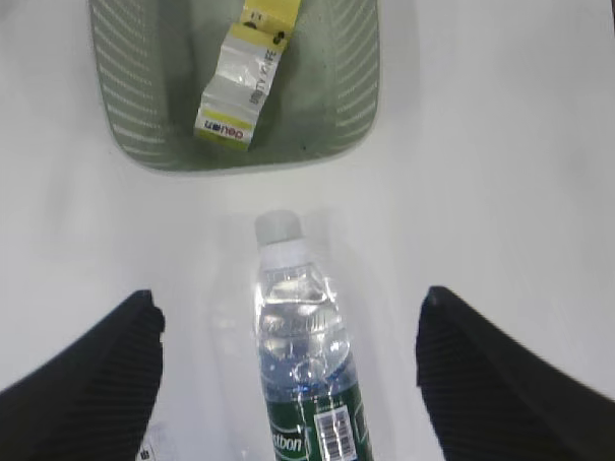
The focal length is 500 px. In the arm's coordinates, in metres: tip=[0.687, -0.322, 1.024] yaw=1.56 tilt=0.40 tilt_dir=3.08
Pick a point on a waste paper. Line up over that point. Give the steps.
Waste paper: at (241, 65)
Spot straight below the gripper: (274, 225)
Offset right in the image ≈ -0.021 m
Offset up in the image ≈ 0.108 m
Image right, in the arm's axes = (cos(yaw), sin(yaw)) = (cos(1.56), sin(1.56)) = (0.011, 1.000)
Image up, in the arm's axes = (-sin(yaw), cos(yaw)) = (-1.000, 0.011)
Move = offset right · image right + offset up · image up = -0.021 · (0.011, 1.000) + 0.108 · (-1.000, 0.011) = (-0.108, -0.020) m
New position = tip + move = (0.687, -0.322) + (-0.108, -0.020) = (0.579, -0.342) m
Length of the move = √((-0.108)² + (-0.020)²) = 0.110 m
Lined up already (within 0.02 m)? 0.110 ≥ 0.02, so no
